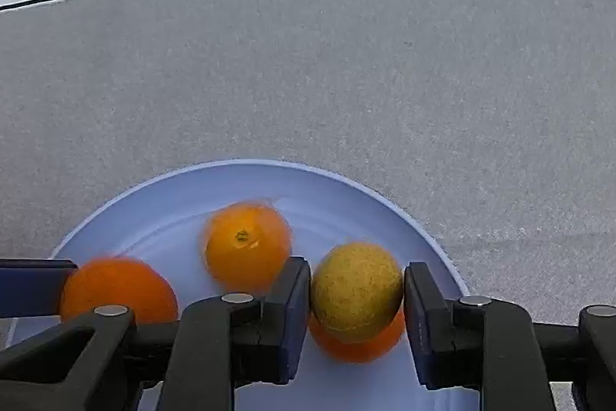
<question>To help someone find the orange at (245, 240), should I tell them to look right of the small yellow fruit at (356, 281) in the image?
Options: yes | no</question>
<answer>no</answer>
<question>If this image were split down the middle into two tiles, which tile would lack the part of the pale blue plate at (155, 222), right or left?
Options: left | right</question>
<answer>right</answer>
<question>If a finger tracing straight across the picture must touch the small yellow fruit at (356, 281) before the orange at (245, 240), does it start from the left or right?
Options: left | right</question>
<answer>right</answer>
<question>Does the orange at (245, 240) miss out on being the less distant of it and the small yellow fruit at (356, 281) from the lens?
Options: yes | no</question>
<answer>yes</answer>
